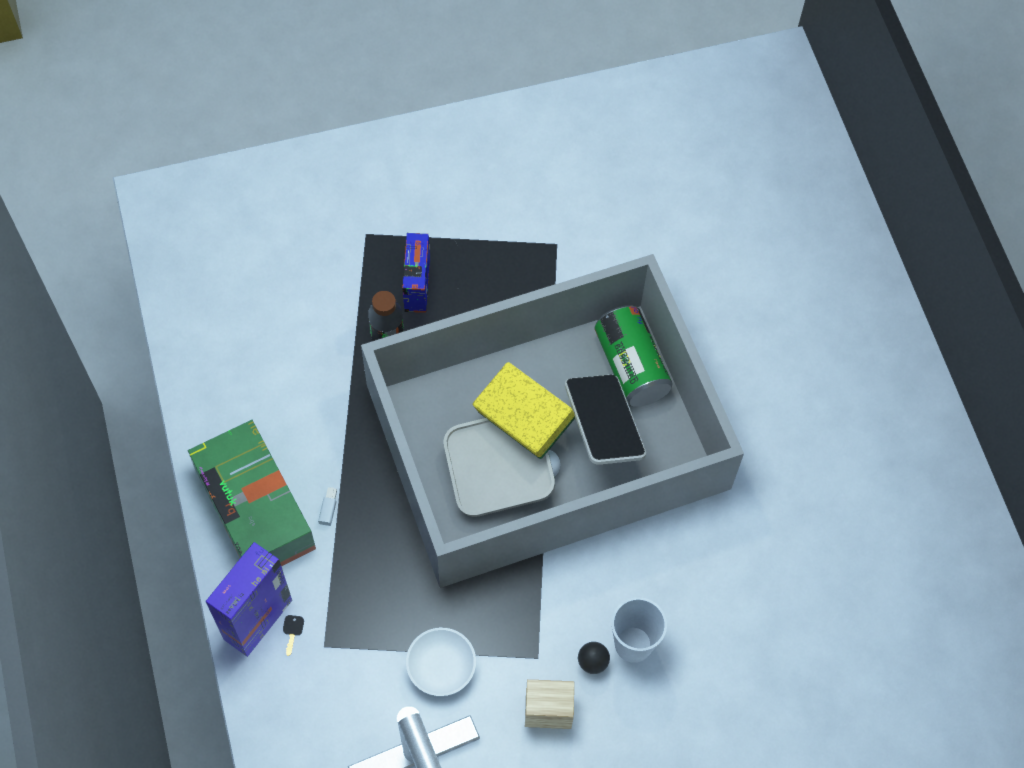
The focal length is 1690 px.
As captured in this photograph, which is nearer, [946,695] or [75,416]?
[946,695]

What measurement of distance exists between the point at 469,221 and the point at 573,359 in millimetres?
259

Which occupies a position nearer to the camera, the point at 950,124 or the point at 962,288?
the point at 962,288

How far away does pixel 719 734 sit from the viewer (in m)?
2.07

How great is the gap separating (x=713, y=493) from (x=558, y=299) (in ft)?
1.05

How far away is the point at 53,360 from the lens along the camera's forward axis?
98.75 inches

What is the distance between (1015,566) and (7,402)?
127.0cm

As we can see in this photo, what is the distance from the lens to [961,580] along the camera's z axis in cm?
215.6

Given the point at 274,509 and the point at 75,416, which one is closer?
the point at 274,509

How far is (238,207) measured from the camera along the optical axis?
237.3cm

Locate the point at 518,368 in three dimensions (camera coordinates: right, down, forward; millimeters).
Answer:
(9, -21, 2267)

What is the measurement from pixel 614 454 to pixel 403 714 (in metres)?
0.42

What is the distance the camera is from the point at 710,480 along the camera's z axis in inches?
84.23

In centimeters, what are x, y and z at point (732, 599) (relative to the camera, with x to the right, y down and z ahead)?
(27.9, 27.2, 214.0)

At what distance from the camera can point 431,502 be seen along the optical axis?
2.18 meters

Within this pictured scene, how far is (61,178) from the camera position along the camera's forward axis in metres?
3.21

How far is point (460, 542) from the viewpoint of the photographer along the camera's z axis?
2037mm
